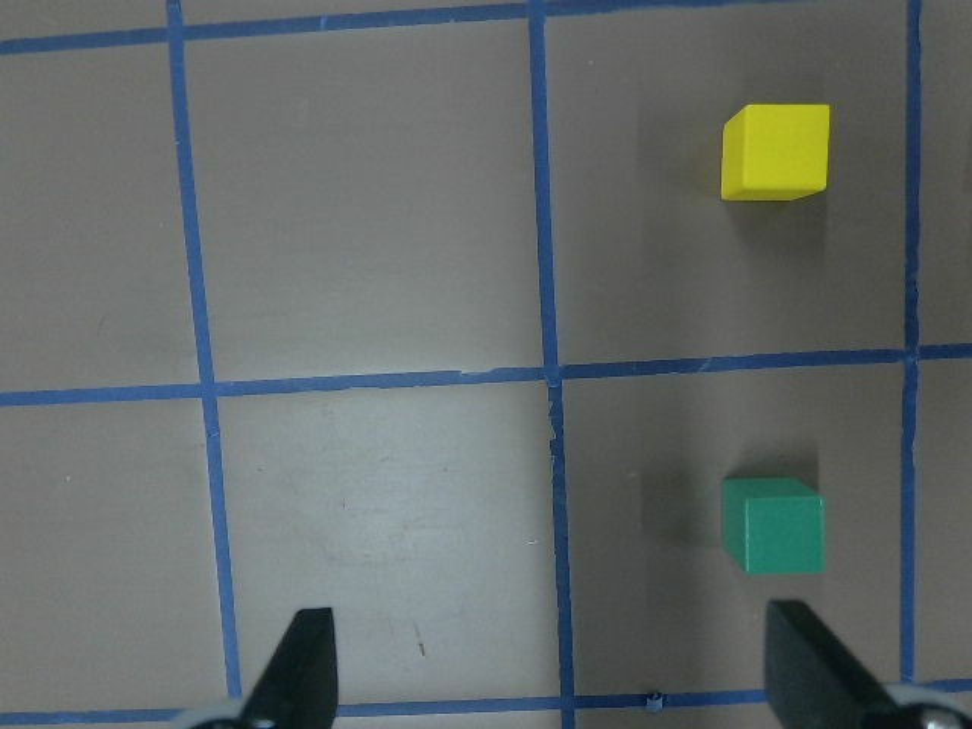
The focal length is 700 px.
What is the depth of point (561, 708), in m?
0.504
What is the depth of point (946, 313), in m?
0.471
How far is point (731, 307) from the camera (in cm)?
47.4
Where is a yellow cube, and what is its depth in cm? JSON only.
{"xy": [778, 152], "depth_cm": 41.8}
